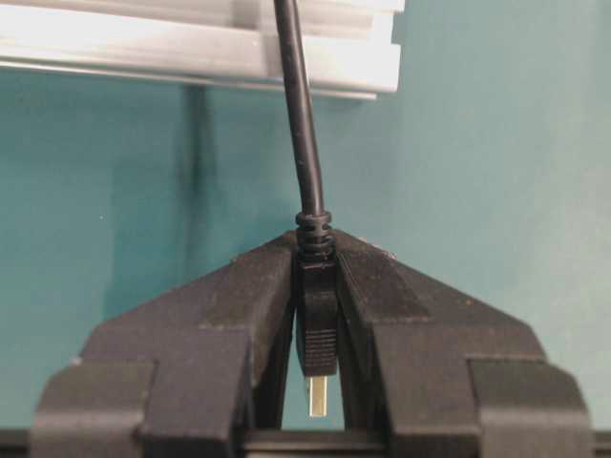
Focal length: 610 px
The distance between the lens and pixel (60, 139) is 0.16 m.
Relative to the camera, pixel (360, 77) sits at a depth of 0.14 m.
Pixel (94, 222) is at a depth of 0.17 m.
